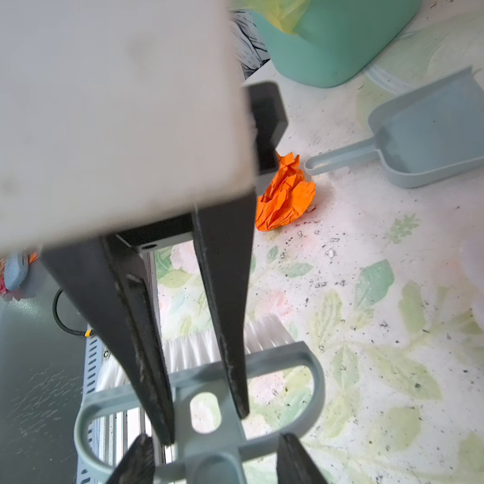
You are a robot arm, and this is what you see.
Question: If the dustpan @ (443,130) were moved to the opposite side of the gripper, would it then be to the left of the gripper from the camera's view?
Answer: Yes.

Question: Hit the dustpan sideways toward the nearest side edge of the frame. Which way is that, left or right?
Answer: Right.

